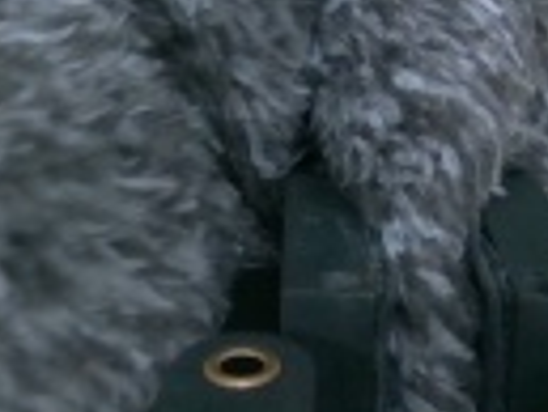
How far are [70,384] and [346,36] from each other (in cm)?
4.4

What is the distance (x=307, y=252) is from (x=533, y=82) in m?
0.033

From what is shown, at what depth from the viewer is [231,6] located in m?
0.095

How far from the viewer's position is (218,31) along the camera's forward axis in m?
0.096

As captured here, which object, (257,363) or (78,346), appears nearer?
(257,363)

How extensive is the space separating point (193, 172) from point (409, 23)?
0.092ft

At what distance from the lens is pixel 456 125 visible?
86mm

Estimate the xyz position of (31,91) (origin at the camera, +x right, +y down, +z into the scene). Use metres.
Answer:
(-0.024, -0.012, 0.094)

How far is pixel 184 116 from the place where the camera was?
0.099 m

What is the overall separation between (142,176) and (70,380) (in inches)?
0.85

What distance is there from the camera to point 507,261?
7.9 centimetres

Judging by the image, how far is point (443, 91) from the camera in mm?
86

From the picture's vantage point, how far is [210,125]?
9.9 cm

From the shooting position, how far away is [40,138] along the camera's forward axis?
3.72 inches

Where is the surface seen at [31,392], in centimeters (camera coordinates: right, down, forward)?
(-2.4, 1.8, 9.3)

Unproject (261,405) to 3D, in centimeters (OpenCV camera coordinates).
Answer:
(-0.1, 1.4, 6.7)

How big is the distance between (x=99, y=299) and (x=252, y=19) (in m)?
0.033

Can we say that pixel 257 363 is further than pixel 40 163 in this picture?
No

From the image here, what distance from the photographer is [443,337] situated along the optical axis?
83 mm
